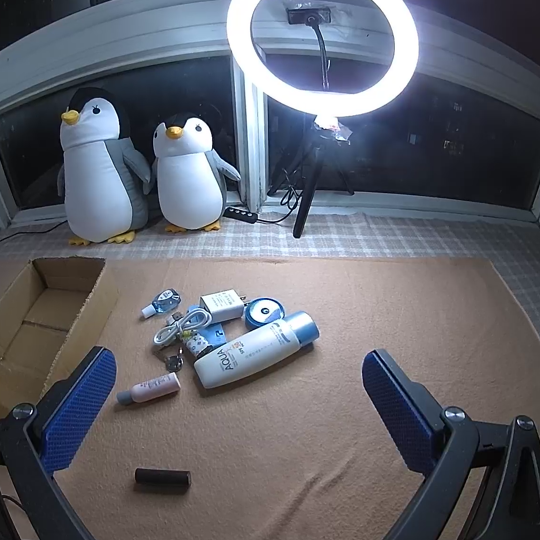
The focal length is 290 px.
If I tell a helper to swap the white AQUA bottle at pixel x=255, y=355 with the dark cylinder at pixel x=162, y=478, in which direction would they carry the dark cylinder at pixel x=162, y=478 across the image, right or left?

Right.

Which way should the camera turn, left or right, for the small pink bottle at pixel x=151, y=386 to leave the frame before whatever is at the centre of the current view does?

Right.

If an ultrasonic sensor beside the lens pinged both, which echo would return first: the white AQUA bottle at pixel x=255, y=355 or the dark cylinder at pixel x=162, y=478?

The dark cylinder.

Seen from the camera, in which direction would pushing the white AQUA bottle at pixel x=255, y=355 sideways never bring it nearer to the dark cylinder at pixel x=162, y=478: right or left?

Right.

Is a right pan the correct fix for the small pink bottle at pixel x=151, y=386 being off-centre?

No.

